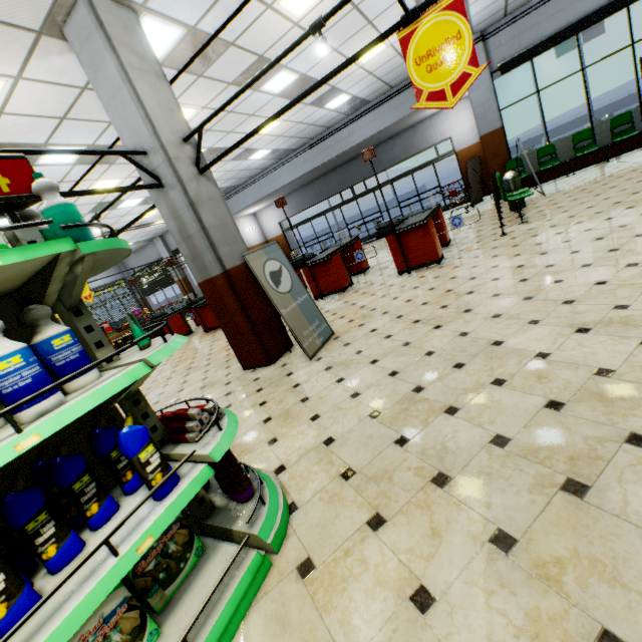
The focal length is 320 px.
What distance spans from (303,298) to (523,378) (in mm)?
3124

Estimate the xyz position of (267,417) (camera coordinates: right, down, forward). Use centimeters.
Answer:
(-57, 103, 343)

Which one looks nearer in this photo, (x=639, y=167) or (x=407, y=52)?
(x=407, y=52)

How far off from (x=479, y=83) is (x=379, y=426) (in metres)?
12.3

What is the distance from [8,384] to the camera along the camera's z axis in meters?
1.17

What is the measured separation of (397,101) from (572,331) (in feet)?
39.4

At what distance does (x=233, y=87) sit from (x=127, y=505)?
26.5 ft

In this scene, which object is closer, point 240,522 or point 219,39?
point 240,522

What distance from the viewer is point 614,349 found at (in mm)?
2271

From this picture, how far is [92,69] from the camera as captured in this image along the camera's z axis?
4.04 metres

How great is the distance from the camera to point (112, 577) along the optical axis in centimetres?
119

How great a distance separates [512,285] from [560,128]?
65.5 metres

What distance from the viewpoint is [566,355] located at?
2.42m

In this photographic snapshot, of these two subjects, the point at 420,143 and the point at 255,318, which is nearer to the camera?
the point at 255,318

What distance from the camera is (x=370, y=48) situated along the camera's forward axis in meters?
3.05

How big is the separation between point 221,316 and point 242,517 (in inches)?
132

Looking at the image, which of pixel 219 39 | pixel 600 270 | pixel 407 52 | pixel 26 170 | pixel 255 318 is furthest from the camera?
pixel 219 39

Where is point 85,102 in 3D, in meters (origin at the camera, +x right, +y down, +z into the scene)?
(-3.98, -3.70, 5.44)

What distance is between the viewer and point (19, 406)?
110cm

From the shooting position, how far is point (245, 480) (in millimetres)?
2098

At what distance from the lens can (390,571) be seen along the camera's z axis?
1.52m

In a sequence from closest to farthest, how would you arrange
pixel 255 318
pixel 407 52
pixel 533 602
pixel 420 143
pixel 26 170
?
pixel 533 602, pixel 26 170, pixel 407 52, pixel 255 318, pixel 420 143

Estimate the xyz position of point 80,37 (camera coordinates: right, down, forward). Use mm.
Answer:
(-2932, -3459, 3918)
